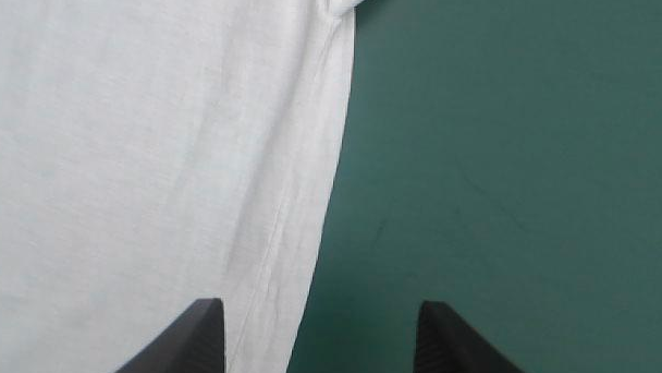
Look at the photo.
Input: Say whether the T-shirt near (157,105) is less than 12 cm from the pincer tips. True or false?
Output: false
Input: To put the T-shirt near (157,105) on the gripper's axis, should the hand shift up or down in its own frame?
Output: up
